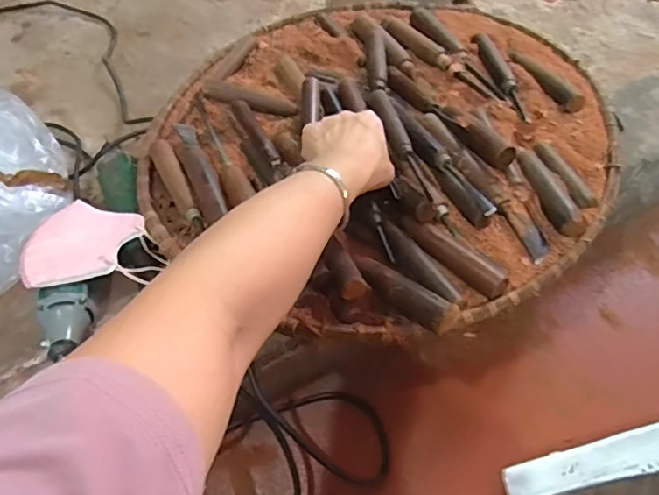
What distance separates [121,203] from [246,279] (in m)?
0.370

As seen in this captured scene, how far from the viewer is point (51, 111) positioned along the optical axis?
0.804 metres

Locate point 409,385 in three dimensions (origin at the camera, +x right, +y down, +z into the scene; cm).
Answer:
(8.2, 14.2, 55.6)

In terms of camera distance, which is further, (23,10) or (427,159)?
(23,10)

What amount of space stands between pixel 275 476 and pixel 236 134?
1.230 ft

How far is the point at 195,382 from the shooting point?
0.221m

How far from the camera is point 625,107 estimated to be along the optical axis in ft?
1.987

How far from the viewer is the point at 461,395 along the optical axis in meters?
0.546

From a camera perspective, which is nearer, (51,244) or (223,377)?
(223,377)

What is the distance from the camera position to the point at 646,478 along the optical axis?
19.27 inches

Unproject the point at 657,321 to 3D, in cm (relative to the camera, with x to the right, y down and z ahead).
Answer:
(35.1, 7.9, 57.6)

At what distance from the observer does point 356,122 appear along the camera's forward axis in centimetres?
49.5

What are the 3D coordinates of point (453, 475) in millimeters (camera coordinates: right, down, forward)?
(117, 215, 507)

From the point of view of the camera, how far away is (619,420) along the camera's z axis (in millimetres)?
529

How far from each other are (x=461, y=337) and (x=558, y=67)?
0.342 m

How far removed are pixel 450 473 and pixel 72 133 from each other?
649mm

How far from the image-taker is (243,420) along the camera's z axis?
567mm

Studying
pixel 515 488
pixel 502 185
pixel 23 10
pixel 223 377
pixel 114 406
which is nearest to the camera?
pixel 114 406

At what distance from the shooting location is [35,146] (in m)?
0.605

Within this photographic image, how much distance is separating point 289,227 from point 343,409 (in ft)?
0.954

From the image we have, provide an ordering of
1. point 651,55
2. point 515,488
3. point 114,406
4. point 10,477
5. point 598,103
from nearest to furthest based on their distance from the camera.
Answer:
point 10,477, point 114,406, point 515,488, point 598,103, point 651,55

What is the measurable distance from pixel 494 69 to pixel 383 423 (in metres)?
0.431

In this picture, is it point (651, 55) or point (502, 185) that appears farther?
point (651, 55)
